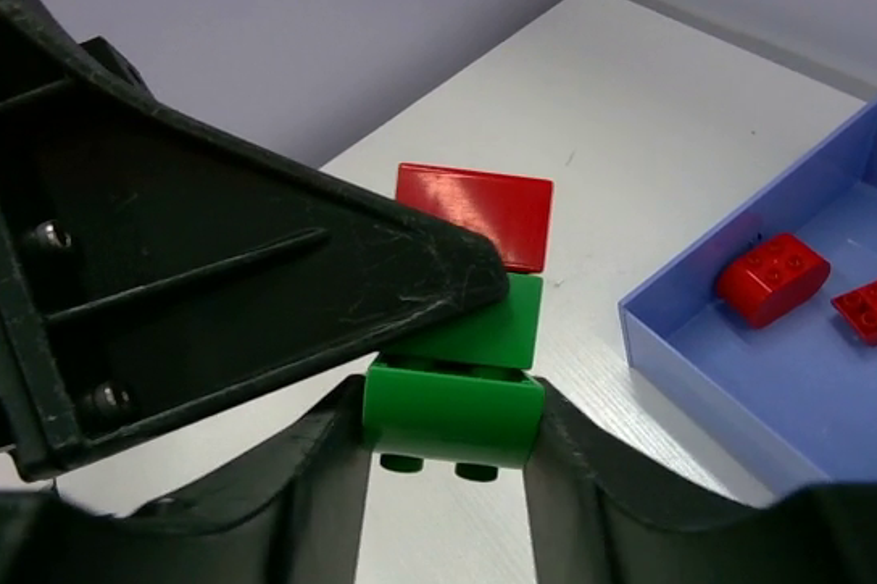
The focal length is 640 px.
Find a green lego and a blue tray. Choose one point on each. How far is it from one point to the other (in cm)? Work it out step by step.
Green lego: pixel (469, 415), depth ≈ 11.8 cm
Blue tray: pixel (810, 404), depth ≈ 37.4 cm
Difference across the image ≈ 21.6 cm
Depth difference = 37.4 - 11.8 = 25.6 cm
Distance = sqrt(difference across the image^2 + depth difference^2) = sqrt(21.6^2 + 25.6^2) = 33.5 cm
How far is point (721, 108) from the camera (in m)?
0.533
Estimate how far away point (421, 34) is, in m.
0.671
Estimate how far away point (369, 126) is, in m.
0.702
